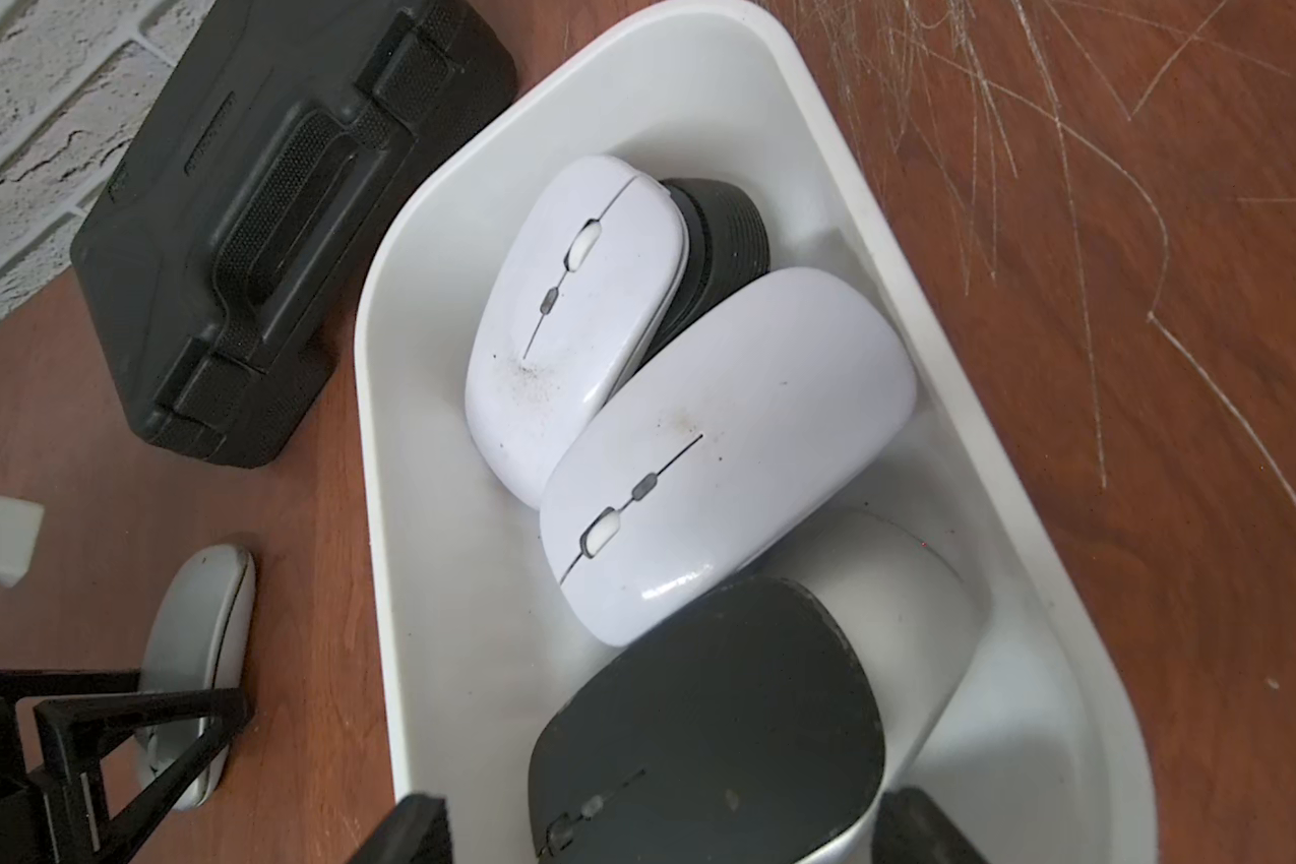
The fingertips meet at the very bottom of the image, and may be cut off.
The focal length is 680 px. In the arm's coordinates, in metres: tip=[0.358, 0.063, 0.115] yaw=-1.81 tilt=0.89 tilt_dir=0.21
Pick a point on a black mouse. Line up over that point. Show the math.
Black mouse: pixel (708, 762)
Where the gripper would land: (791, 785)
Gap right in the picture ≈ -0.018 m
Gap up in the picture ≈ 0.003 m
Picture right, in the arm's axes = (cos(yaw), sin(yaw)) = (cos(-1.81), sin(-1.81)) = (-0.237, -0.972)
Picture up, in the arm's axes = (-sin(yaw), cos(yaw)) = (0.972, -0.237)
Move = gap right * picture right + gap up * picture up = -0.018 * (-0.237, -0.972) + 0.003 * (0.972, -0.237) = (0.007, 0.017) m
Goal = tip + move = (0.358, 0.063) + (0.007, 0.017) = (0.365, 0.080) m
Distance to move = sqrt(0.007^2 + 0.017^2) = 0.018 m
Lined up before the move (within 0.02 m)? 0.018 < 0.02, so yes
